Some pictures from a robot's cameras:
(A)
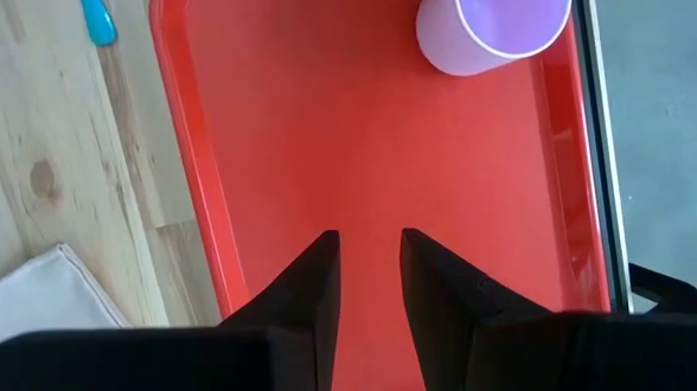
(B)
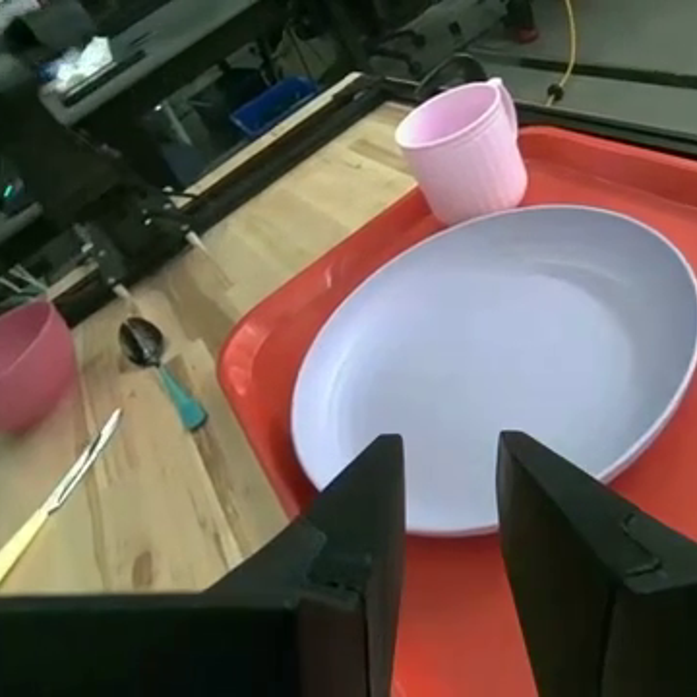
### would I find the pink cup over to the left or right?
right

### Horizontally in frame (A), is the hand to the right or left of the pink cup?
left

